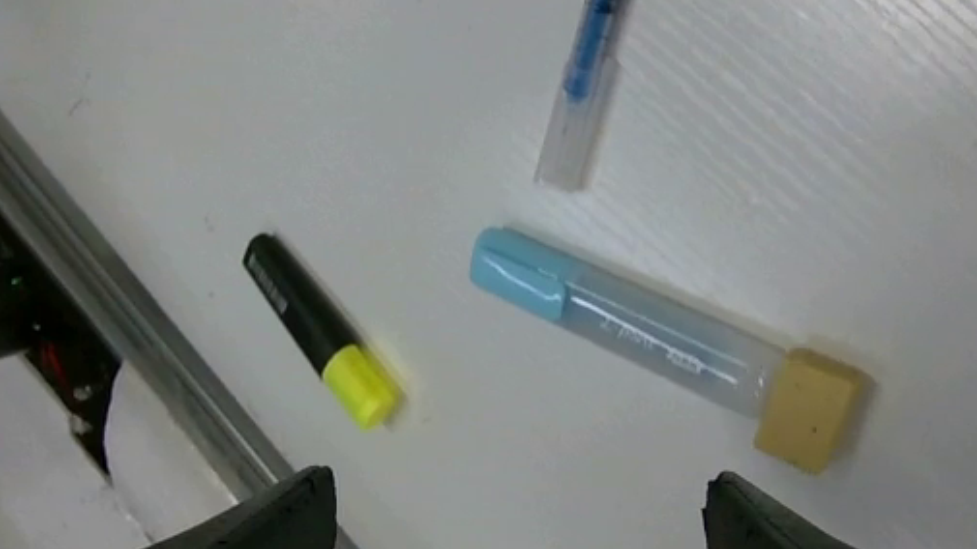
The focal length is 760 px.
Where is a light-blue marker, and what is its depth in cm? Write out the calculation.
Position in the image: (656, 337)
Edge pixels: (474, 251), (777, 387)
Size in the image = sqrt((777 - 474)^2 + (387 - 251)^2) = 332 px
Physical size: about 11.5 cm
Depth = focal length * physical size / size in the image = 760 * 11.5 / 332 = 26.3 cm
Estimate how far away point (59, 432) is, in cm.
60.7
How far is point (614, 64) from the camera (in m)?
0.234
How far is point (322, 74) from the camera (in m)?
0.308
